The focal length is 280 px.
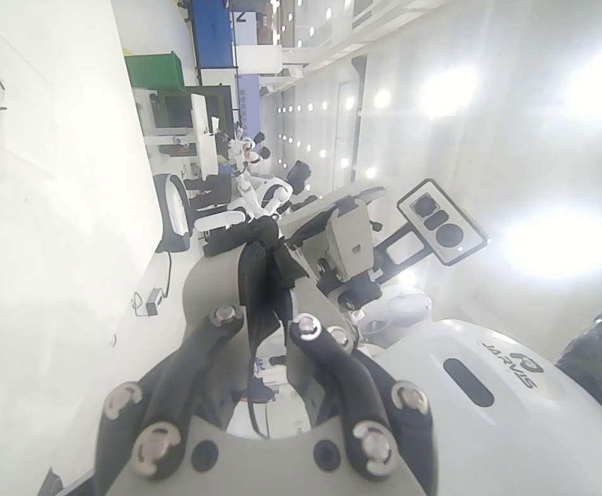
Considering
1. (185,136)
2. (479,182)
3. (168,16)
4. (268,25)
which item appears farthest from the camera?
(268,25)

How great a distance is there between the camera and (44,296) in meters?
0.266

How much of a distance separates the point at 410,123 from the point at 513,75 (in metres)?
1.505

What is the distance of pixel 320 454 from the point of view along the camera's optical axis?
61 mm

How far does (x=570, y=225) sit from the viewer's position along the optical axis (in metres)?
3.966

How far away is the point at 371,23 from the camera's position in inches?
207.98

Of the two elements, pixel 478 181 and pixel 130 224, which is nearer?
pixel 130 224

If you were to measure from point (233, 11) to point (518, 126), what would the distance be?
500.6cm

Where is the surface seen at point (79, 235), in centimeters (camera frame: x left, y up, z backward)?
(29.0, 1.6, -34.1)

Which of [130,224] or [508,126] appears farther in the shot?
[508,126]

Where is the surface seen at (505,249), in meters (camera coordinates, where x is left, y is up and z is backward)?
(-2.964, -0.035, -4.520)

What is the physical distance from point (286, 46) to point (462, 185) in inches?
184.75

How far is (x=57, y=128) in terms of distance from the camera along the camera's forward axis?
321 mm

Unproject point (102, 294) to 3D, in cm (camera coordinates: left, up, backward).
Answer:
(29.0, -6.7, -38.2)

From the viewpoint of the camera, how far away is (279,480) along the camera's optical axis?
0.056m

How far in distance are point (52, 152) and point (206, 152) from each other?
221.0cm

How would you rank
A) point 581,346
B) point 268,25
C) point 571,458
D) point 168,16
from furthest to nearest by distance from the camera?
point 268,25 → point 168,16 → point 581,346 → point 571,458

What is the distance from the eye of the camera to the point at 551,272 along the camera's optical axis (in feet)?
13.607

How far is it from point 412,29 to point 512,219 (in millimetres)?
3690

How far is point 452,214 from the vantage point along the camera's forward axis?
0.223 m

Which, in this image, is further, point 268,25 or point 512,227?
point 268,25

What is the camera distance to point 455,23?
475.8 cm

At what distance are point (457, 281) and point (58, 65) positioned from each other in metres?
5.647
